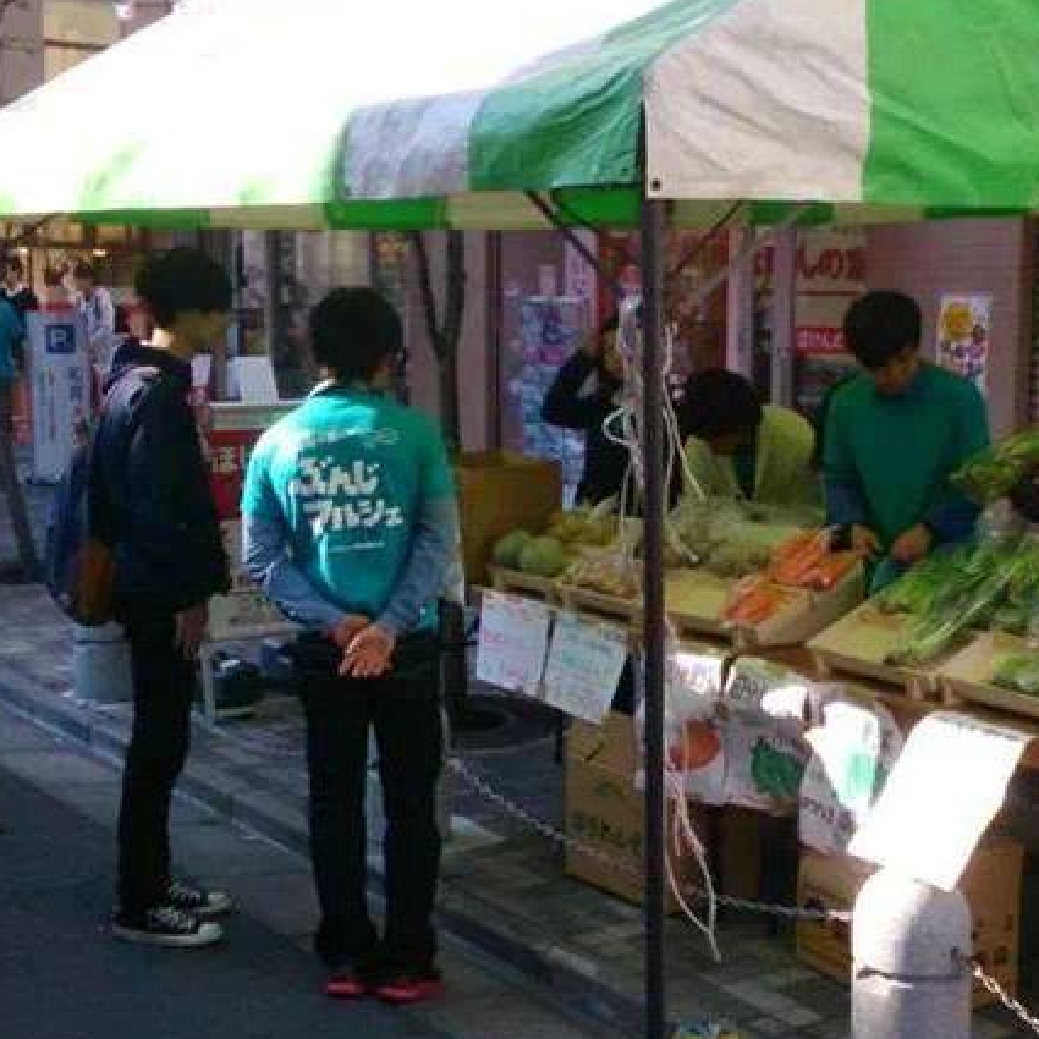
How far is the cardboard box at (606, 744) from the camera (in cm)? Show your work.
Endpoints: (562, 749), (641, 749)
Real size ~ 25.0 cm
Size in pixels = 641 - 562 = 79 px
Focal length ~ 1780 px
Distance from the camera = focal length * real size / size in pixels = 1780 * 25.0 / 79 = 563.3 cm
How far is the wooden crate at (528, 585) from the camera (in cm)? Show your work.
Endpoints: (490, 575), (560, 593)
Real size ~ 23.2 cm
Size in pixels = sqrt((560 - 490)**2 + (593 - 575)**2) = 72 px
Distance from the camera = focal length * real size / size in pixels = 1780 * 23.2 / 72 = 573.6 cm
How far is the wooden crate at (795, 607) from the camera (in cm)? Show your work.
Endpoints: (726, 621), (864, 596)
Real size ~ 38.7 cm
Size in pixels = sqrt((864 - 726)**2 + (621 - 596)**2) = 140 px
Distance from the camera = focal length * real size / size in pixels = 1780 * 38.7 / 140 = 492.0 cm
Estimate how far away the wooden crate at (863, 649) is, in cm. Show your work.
Endpoints: (856, 606), (923, 699)
Real size ~ 30.0 cm
Size in pixels = sqrt((923 - 856)**2 + (699 - 606)**2) = 115 px
Distance from the camera = focal length * real size / size in pixels = 1780 * 30.0 / 115 = 464.3 cm
